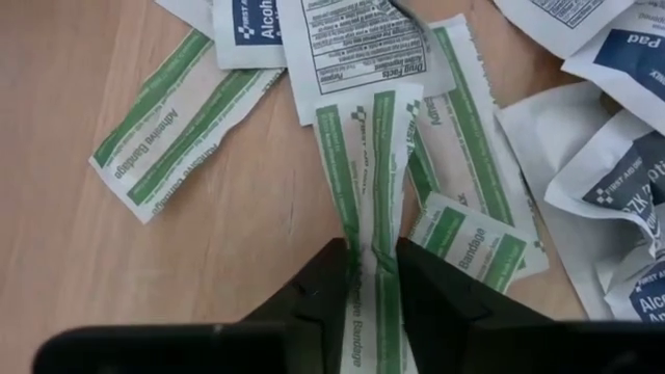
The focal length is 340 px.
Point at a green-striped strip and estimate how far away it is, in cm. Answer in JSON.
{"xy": [164, 77], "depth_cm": 10.7}
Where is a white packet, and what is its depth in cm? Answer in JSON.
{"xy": [245, 19], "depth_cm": 10.3}
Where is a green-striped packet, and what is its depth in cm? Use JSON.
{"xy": [197, 98], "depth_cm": 10.6}
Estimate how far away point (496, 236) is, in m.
0.102
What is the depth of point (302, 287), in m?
0.072
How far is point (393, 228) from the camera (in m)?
0.099
